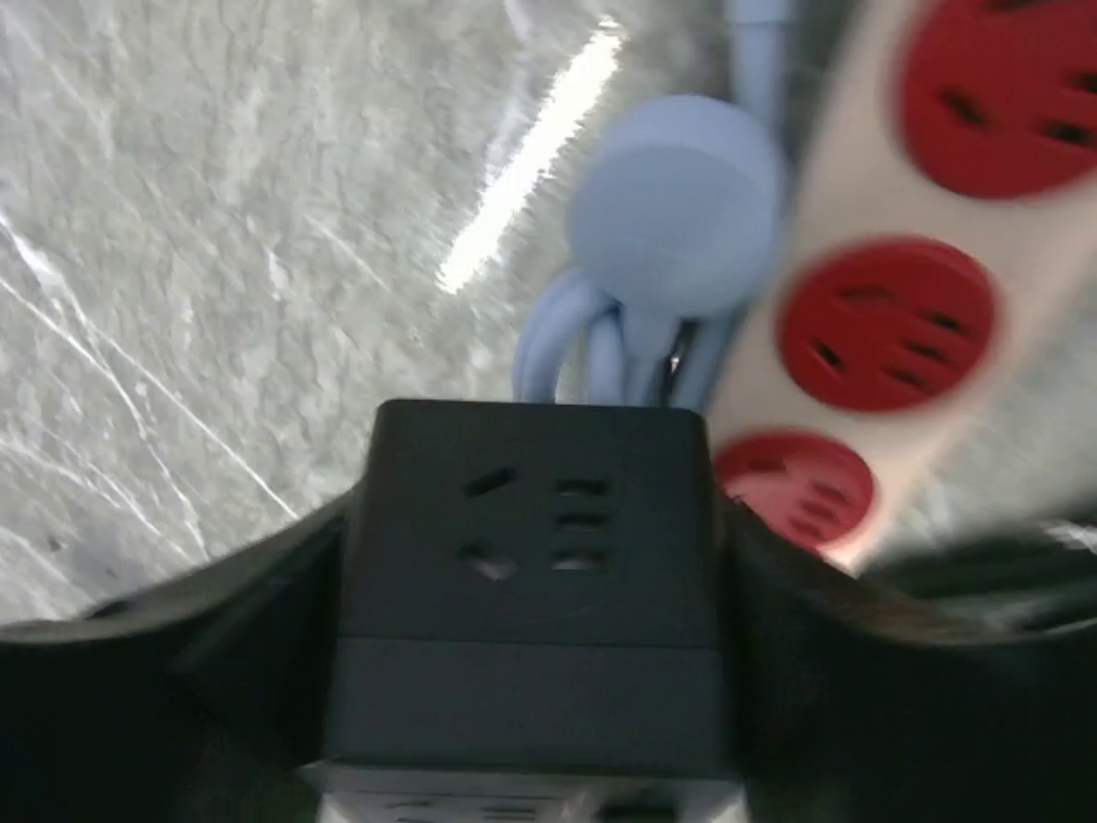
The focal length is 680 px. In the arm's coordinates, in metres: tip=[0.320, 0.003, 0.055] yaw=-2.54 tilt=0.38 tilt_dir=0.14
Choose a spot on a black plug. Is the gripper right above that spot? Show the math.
Black plug: at (527, 659)
Going straight down, the gripper lands at: (595, 383)
Gap right in the picture ≈ 0.021 m (measured parallel to the ground, though from here the point appears left of the landing spot)
Gap up in the picture ≈ 0.033 m (measured parallel to the ground, though from here the point appears below the landing spot)
Picture right, in the arm's axes = (cos(yaw), sin(yaw)) = (cos(-2.54), sin(-2.54)) = (-0.824, -0.566)
Picture up, in the arm's axes = (-sin(yaw), cos(yaw)) = (0.566, -0.824)
Move = gap right · picture right + gap up · picture up = 0.021 · (-0.824, -0.566) + 0.033 · (0.566, -0.824) = (0.001, -0.039) m
New position = tip + move = (0.320, 0.003) + (0.001, -0.039) = (0.321, -0.036) m
Length of the move = √(0.001² + (-0.039)²) = 0.039 m
Lined up (within 0.02 m)? 0.039 ≥ 0.02, so no
